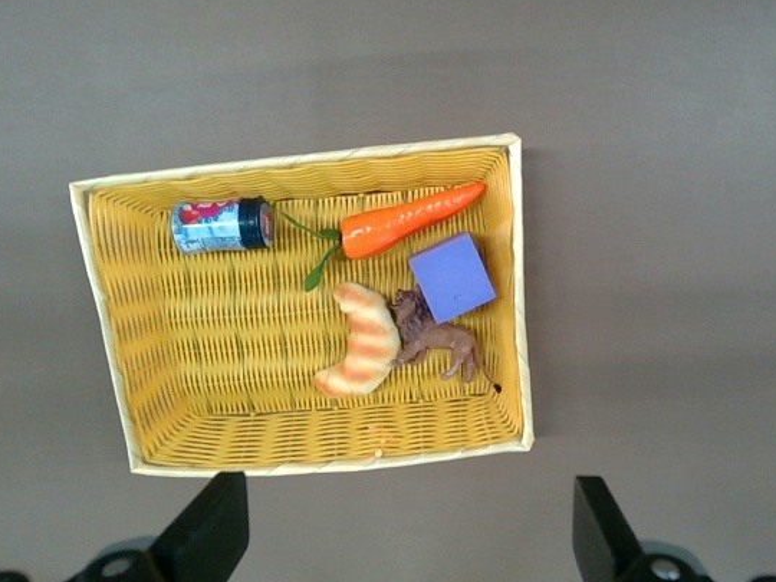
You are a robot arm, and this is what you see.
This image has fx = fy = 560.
How wide is the yellow basket from the gripper's point of view?
[A] 38.3 centimetres
[B] 108.7 centimetres
[C] 64.5 centimetres
=> [A] 38.3 centimetres
Give the 3D distance separating the yellow basket at (217, 341) and the striped croissant toy at (374, 344).
[A] 25.7 centimetres
[B] 16.9 centimetres
[C] 11.1 centimetres
[D] 7.3 centimetres
=> [B] 16.9 centimetres
